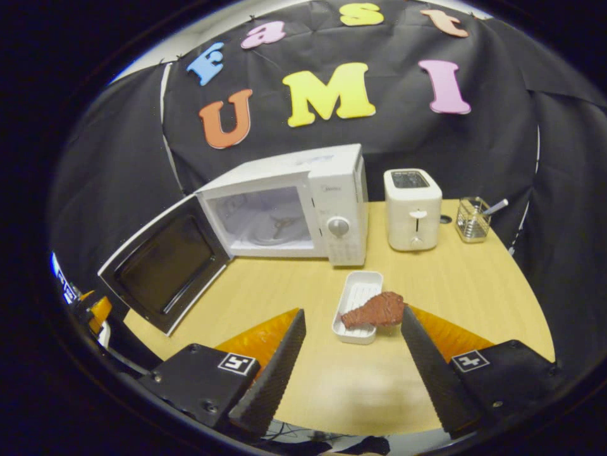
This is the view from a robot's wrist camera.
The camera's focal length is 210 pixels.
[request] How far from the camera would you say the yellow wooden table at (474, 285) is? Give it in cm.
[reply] Looks like 28cm.
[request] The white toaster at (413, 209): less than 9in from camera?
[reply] no
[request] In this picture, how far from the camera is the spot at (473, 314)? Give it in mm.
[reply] Somewhere near 233mm.
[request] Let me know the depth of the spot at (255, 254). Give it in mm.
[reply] I'd say 567mm.
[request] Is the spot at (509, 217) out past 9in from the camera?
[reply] yes
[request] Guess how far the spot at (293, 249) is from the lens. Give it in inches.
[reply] 21in or so.
